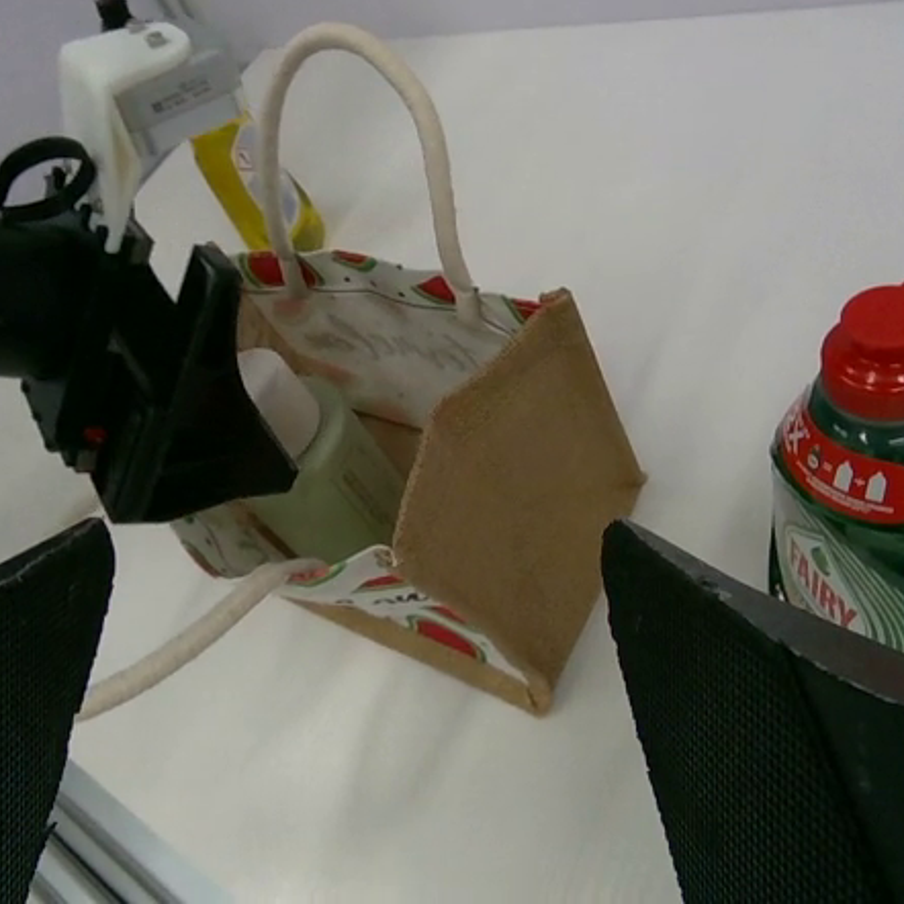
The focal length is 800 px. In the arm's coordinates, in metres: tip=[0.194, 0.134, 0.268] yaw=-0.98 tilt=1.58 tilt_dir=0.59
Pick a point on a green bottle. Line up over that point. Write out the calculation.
Green bottle: pixel (876, 485)
Going straight down, the gripper lands at: (604, 840)
Offset right in the image ≈ 0.111 m
Offset up in the image ≈ 0.044 m
Image right, in the arm's axes = (cos(yaw), sin(yaw)) = (cos(-0.98), sin(-0.98)) = (0.557, -0.830)
Image up, in the arm's axes = (-sin(yaw), cos(yaw)) = (0.830, 0.557)
Move = offset right * image right + offset up * image up = 0.111 * (0.557, -0.830) + 0.044 * (0.830, 0.557) = (0.098, -0.068) m
Goal = tip + move = (0.194, 0.134) + (0.098, -0.068) = (0.292, 0.066) m
Length of the move = sqrt(0.098^2 + (-0.068)^2) = 0.119 m
Lined up before moving (within 0.02 m)? 0.119 >= 0.02, so no
